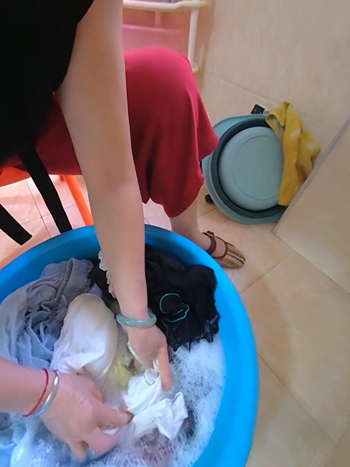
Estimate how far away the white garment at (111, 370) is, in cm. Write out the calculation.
Endpoints: (64, 318), (178, 433)
True size ≈ 27.7 cm
Size in pixels = √((178 - 64)² + (433 - 318)²) = 162 px
Focal length ≈ 210 px
Distance from the camera = focal length × true size / size in pixels = 210 × 27.7 / 162 = 35.9 cm
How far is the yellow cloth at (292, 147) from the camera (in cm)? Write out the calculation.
Endpoints: (279, 103), (293, 198)
True size ≈ 32.4 cm
Size in pixels = √((293 - 279)² + (198 - 103)²) = 96 px
Distance from the camera = focal length × true size / size in pixels = 210 × 32.4 / 96 = 70.9 cm
